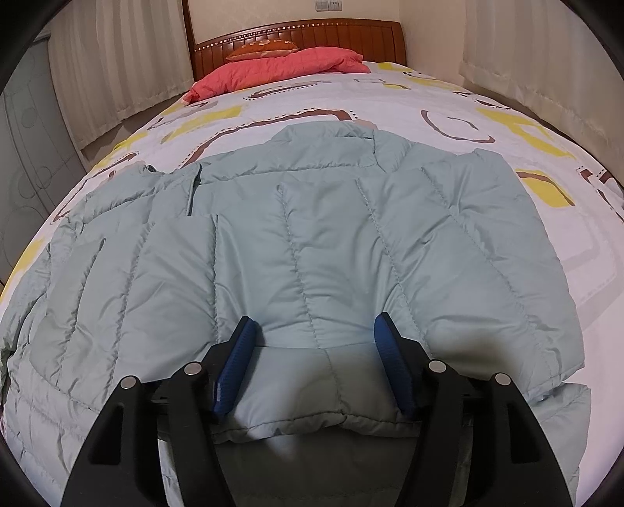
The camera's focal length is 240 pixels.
Please give distance of the red pillow seen at 281,68 from the surface at 360,91. Report lengths in inches. Just the number.
24.4
Of the jacket seen at 312,233 and the surface at 360,111, which sits deeper in the scene?
surface at 360,111
Let me know the depth of the red pillow seen at 281,68. Report lengths in inches. Just the number.
31.5
Which is at less depth: the surface at 379,139 or the surface at 488,109?
surface at 379,139
In three-dimensional space, how far apart are the jacket seen at 312,233 and the surface at 379,139? Report lengths in inches. Just the number.
5.5
How far back from the lens is the surface at 360,91? Report lengths in inches. Just the number.
18.3
Estimate the distance that separates the surface at 455,311 and the surface at 306,83. Report lengths in inches. Just the number.
31.8
